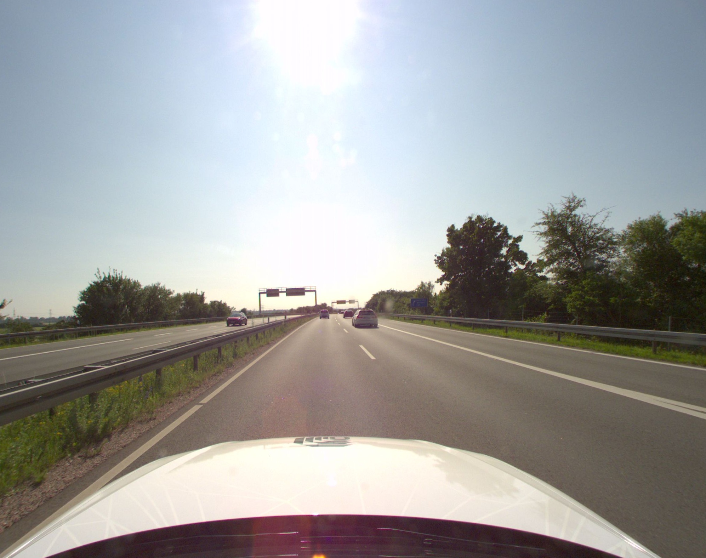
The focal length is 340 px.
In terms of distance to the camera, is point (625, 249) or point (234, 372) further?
point (625, 249)

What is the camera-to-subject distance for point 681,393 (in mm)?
6319

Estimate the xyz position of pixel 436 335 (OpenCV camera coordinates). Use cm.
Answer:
(448, 312, 1945)

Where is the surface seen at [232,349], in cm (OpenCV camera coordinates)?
(-433, 247, 1168)

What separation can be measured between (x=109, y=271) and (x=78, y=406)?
122 ft

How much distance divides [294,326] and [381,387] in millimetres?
24118

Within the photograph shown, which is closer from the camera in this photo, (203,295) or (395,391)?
(395,391)

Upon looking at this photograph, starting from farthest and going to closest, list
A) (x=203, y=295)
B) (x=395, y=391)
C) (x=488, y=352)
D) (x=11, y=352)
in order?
(x=203, y=295)
(x=11, y=352)
(x=488, y=352)
(x=395, y=391)

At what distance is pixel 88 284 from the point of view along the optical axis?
107ft

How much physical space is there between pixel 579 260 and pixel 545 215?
2.79m

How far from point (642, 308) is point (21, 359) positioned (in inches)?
986

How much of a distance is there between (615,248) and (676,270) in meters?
4.49

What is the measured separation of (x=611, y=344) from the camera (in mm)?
13518

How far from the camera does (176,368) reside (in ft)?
25.9

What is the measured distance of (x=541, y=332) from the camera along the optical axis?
1907 centimetres

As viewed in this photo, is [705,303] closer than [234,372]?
No

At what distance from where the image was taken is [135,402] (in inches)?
173

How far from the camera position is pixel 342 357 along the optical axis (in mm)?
10542

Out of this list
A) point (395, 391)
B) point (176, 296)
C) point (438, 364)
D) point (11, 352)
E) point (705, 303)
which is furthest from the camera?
point (176, 296)

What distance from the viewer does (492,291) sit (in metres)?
27.7

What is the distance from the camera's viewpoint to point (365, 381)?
6.97 metres

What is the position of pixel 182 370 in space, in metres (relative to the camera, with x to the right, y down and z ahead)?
(-4.02, 2.11, 7.51)

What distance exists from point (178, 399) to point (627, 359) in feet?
39.1
